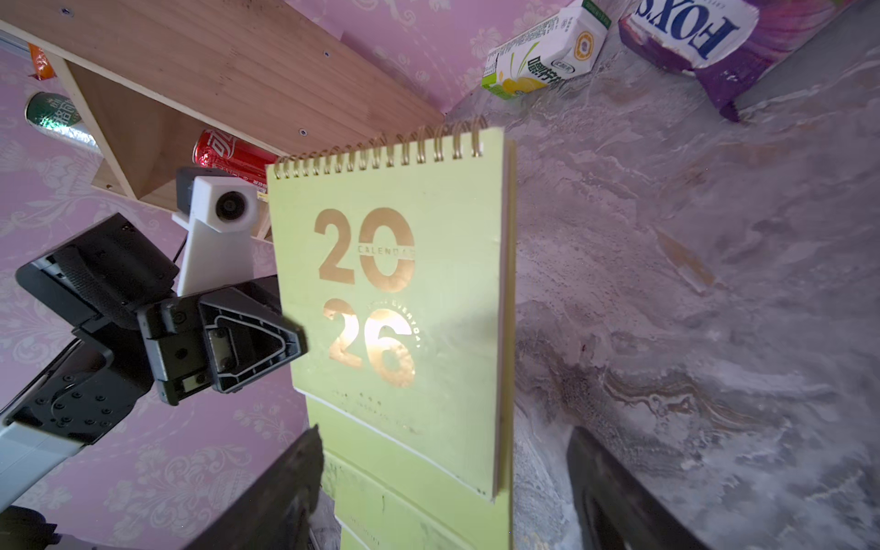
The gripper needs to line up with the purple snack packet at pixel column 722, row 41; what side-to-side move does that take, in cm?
17.4 cm right
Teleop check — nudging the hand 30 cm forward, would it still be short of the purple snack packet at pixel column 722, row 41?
no
